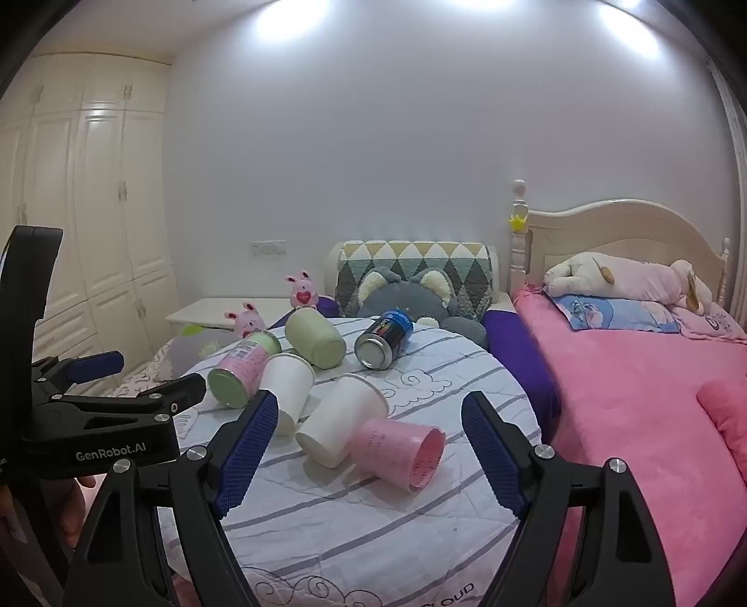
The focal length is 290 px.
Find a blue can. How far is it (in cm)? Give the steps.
Position in the image: (377, 346)
Edge pixels: (367, 329), (399, 349)
Size in the image = sqrt((399 - 367)**2 + (349 - 329)**2) = 38 px
True size ~ 5.7 cm
Distance from the camera = focal length * true size / size in the image = 290 * 5.7 / 38 = 43.5 cm
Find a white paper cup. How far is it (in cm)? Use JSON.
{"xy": [289, 376], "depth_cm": 33.7}
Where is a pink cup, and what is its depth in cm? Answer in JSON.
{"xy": [403, 454], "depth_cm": 22.1}
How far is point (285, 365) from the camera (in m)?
0.347
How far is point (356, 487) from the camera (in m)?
0.242
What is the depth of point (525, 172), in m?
1.021
